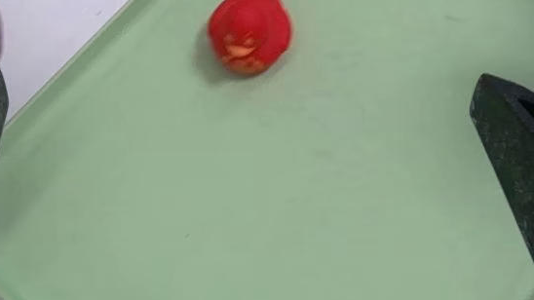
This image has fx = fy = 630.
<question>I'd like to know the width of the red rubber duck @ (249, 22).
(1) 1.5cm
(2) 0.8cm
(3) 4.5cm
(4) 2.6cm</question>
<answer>3</answer>
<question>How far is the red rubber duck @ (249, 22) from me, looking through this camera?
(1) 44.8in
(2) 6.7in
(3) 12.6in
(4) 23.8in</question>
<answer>3</answer>
